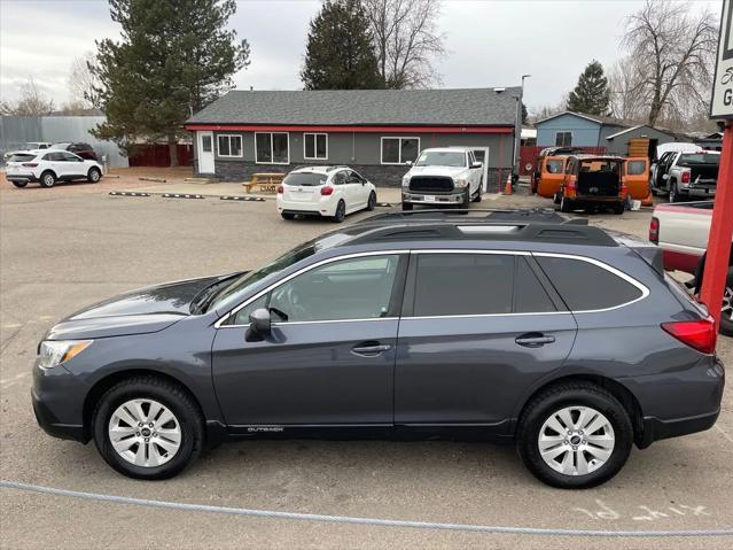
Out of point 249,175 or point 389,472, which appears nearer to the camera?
point 389,472

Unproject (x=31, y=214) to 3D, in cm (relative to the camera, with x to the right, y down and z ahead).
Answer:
(-1011, -184, 1756)

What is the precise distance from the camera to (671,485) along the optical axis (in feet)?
12.0

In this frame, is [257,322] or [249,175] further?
[249,175]

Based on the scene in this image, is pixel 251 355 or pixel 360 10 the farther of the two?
pixel 360 10

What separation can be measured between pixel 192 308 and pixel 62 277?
6766 millimetres

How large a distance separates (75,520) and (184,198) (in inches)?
805

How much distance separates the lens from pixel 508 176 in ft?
84.8

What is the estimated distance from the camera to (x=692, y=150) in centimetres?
2189

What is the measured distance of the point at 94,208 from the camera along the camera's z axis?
62.1 feet

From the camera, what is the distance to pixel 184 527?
3.24 metres

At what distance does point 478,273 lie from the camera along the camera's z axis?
141 inches

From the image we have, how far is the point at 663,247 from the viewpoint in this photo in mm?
7187

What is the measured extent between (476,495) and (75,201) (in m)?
21.0

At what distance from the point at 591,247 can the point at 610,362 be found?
73 cm

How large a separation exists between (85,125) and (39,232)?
31.3 m

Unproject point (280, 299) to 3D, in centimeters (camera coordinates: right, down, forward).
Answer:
(-54, 15, 365)

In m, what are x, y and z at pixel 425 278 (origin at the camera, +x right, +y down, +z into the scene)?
(0.36, 0.02, 3.60)

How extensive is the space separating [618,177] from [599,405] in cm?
1537

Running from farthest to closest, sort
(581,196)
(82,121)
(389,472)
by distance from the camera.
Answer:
(82,121)
(581,196)
(389,472)

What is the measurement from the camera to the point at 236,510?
338 cm

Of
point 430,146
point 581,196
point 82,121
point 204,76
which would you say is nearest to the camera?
point 581,196

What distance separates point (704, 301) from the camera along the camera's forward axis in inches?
221
